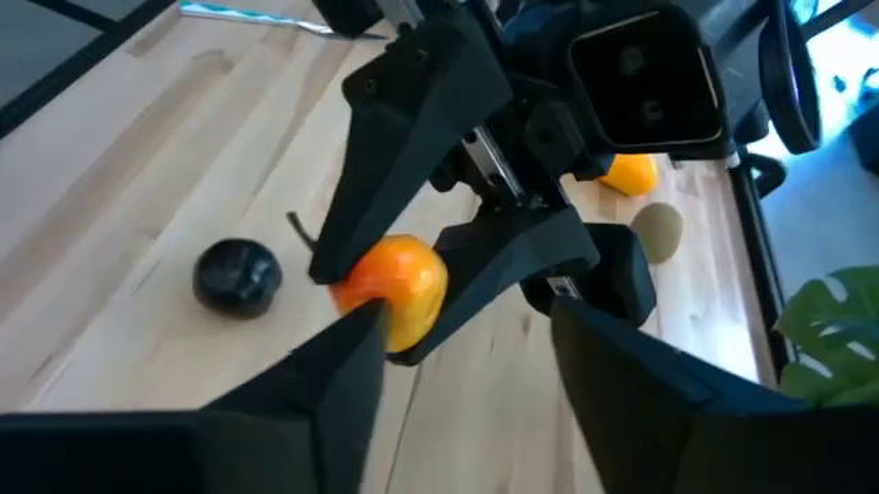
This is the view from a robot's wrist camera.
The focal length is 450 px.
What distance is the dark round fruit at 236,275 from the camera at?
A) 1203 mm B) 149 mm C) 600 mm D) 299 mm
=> D
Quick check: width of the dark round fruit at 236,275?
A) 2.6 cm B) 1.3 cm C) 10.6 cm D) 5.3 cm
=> D
